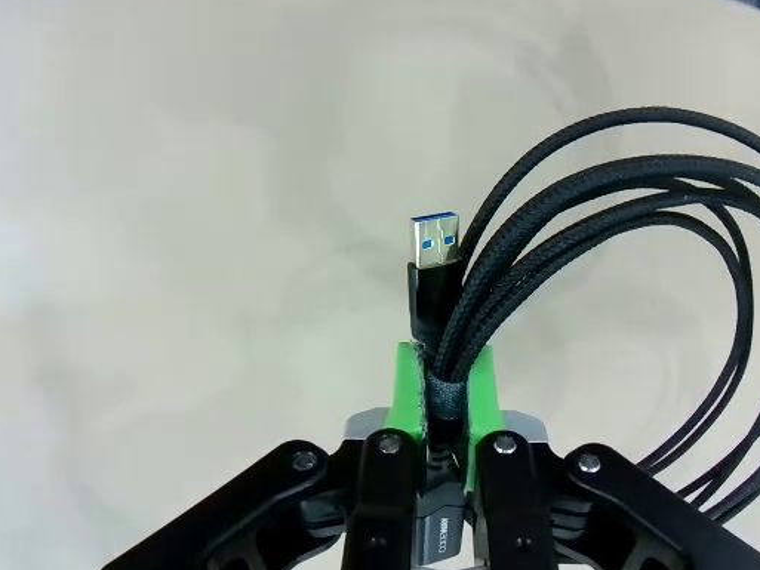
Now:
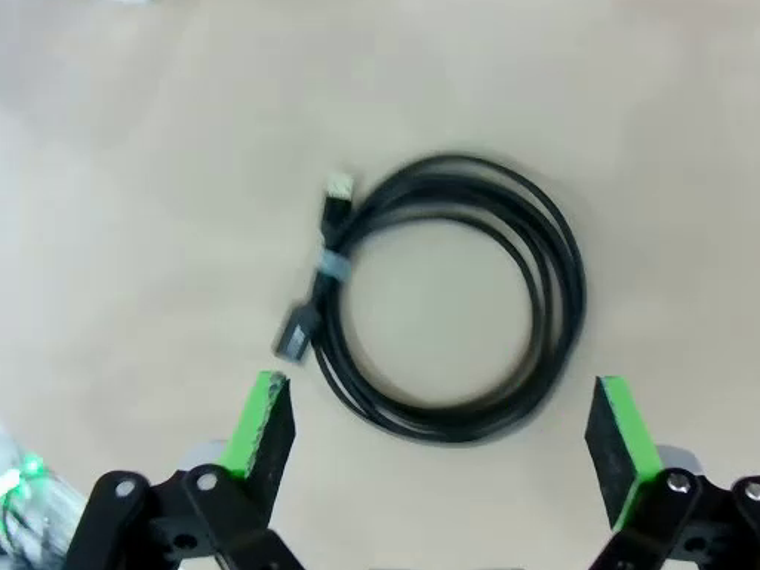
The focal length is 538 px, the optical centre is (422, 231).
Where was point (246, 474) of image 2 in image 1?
on the gripper
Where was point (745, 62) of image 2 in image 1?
[202, 112]
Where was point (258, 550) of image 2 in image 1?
on the gripper
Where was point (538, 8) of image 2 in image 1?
[25, 141]
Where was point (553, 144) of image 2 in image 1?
[66, 262]
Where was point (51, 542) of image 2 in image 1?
out of view
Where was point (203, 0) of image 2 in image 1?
out of view
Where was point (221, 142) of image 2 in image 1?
out of view
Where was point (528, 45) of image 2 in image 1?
[27, 180]
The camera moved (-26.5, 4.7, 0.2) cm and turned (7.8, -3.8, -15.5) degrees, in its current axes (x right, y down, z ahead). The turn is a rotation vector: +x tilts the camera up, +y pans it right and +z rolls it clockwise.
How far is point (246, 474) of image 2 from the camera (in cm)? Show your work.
Match in image 1: it moves with the camera, so can't triangulate
Estimated depth ~ 9.5 cm
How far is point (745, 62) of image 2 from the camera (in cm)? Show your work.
Match in image 1: (202, 112)
Lens distortion: too large to triangulate
Estimated depth ~ 26.1 cm
